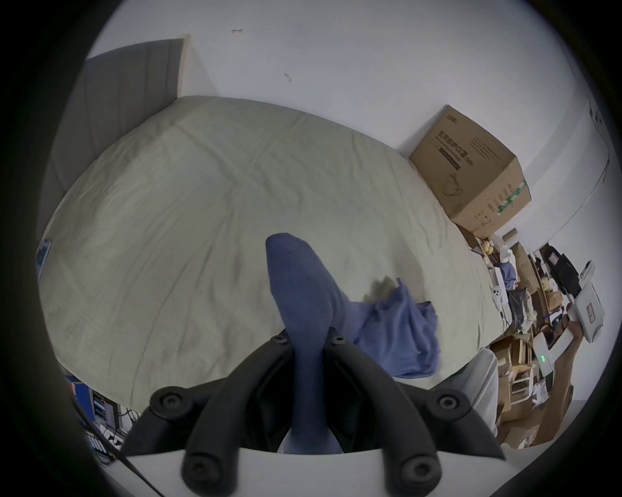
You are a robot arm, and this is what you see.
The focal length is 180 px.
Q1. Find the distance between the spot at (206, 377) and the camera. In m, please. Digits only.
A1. 0.177

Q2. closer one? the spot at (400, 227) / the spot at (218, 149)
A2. spot at (218, 149)

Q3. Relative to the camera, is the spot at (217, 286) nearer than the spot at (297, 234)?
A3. yes

